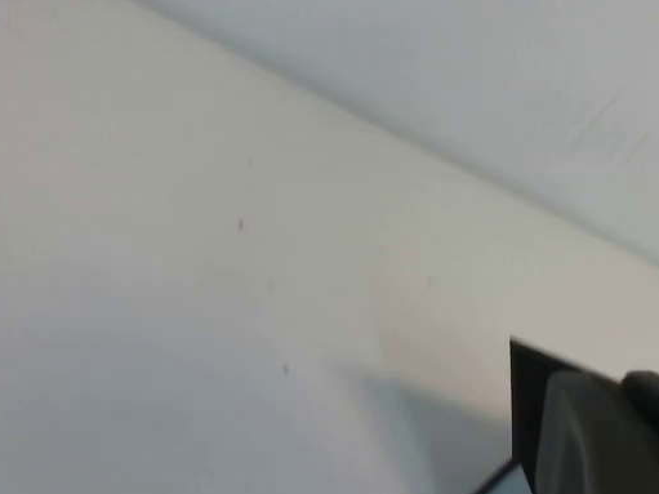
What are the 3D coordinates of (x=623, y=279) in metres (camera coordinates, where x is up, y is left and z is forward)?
(-0.032, -0.289, 0.781)

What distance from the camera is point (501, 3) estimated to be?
0.646 metres

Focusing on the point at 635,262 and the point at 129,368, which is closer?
the point at 129,368

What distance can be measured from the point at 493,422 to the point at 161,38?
0.385m

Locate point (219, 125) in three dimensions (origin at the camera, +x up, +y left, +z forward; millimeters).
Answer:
(86, 77, 555)

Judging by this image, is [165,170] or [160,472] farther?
[165,170]

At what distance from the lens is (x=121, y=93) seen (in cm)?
51.0

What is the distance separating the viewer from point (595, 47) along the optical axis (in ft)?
2.199

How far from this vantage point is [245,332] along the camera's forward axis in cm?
38.6

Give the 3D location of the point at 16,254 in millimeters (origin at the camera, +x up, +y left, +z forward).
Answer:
(-3, 136, 338)

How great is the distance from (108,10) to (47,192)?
26.3 cm

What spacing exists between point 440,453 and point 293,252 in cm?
15.0

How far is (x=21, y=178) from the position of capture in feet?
1.252

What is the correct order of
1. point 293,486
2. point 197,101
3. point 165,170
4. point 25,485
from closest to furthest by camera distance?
point 25,485 → point 293,486 → point 165,170 → point 197,101

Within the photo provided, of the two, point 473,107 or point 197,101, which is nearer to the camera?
point 197,101

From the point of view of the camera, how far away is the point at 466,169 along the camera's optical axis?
0.737 m

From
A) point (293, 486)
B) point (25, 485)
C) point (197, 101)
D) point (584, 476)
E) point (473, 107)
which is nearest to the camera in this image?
point (584, 476)

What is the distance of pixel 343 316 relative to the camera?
450 millimetres

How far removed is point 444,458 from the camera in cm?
39.7

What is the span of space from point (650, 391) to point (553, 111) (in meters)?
0.636

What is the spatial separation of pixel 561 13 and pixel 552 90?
69 mm

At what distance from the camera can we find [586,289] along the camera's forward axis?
70.4 cm

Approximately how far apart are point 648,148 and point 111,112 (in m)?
0.493
